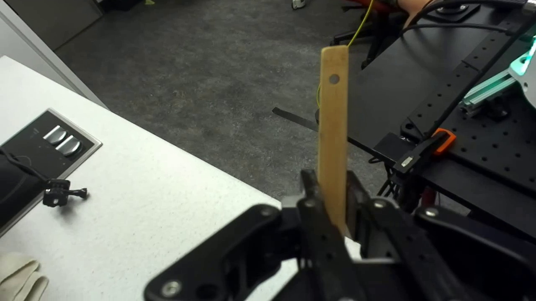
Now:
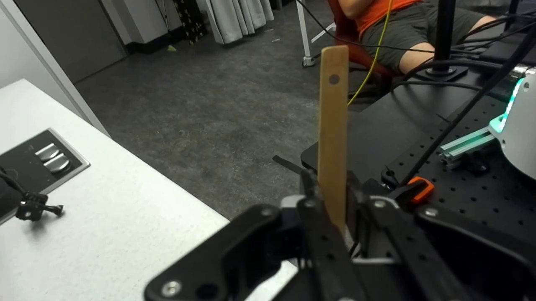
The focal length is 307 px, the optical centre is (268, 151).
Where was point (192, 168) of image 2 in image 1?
[193, 128]
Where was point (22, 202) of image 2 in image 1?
[47, 190]
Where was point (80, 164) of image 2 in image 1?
[92, 144]
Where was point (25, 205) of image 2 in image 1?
[51, 193]
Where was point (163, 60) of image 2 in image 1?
[143, 16]
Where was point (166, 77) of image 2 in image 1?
[149, 35]
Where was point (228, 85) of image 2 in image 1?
[216, 37]
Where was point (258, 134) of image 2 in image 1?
[255, 88]
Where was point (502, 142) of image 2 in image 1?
[524, 85]
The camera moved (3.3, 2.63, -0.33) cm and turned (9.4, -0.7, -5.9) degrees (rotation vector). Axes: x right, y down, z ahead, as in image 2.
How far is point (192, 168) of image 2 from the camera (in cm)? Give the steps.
Match in image 1: (193, 128)
Lens distortion: small
Without the rotation = (193, 128) rotated by (-9.4, 0.7, 5.9) degrees = (197, 171)
Parallax in x = 197 - 192 = 5 px, too small to triangulate
Depth: about 211.6 cm
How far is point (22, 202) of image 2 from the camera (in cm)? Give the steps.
Match in image 1: (47, 190)
Lens distortion: small
Without the rotation = (47, 190) rotated by (-9.4, 0.7, 5.9) degrees = (41, 218)
Parallax in x = 41 - 22 = 19 px
Pixels from centre = 41 - 268 = -227 px
Depth = (focal length * move right - pixels from centre * move ahead) / parallax = (307 * 3.3 - (-227) * (-0.33)) / 19 = (1013.1 - 74.91) / 19 = 938.19 / 19 = 49.4 cm
